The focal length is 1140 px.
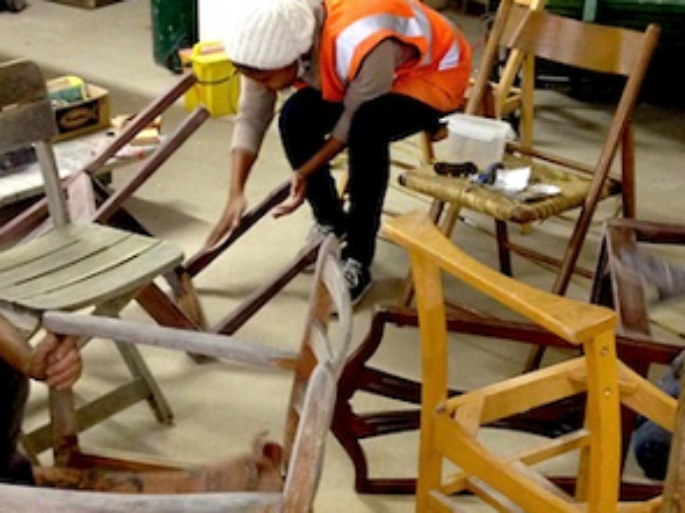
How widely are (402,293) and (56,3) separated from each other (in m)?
3.88

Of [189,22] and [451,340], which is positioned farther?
[189,22]

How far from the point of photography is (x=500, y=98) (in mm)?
3540

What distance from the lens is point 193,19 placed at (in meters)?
5.09

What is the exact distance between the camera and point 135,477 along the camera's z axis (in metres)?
1.62

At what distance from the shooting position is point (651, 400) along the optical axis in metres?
1.86

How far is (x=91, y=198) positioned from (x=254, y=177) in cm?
119

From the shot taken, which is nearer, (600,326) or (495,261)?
(600,326)

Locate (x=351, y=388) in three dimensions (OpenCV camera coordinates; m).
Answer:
(0.02, 0.26, 2.25)

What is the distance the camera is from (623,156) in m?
3.08

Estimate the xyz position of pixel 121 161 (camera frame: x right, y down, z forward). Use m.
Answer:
(-0.70, -0.30, 3.56)

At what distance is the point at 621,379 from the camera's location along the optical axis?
1875 millimetres

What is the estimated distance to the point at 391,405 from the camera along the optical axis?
2.72 metres

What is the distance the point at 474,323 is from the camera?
207 cm

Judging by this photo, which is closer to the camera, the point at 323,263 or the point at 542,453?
the point at 323,263

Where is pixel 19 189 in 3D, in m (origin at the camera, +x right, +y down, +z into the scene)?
(-1.00, -0.21, 3.47)

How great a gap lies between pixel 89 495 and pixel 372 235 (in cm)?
194

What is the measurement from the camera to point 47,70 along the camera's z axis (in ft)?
16.7

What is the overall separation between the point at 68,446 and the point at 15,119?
35.0 inches

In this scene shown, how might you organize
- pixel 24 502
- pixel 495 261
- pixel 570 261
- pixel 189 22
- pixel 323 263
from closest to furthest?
pixel 24 502
pixel 323 263
pixel 570 261
pixel 495 261
pixel 189 22

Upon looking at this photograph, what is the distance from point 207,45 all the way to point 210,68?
0.36 ft

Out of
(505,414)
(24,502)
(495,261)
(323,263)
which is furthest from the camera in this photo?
(495,261)

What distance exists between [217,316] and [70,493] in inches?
71.7
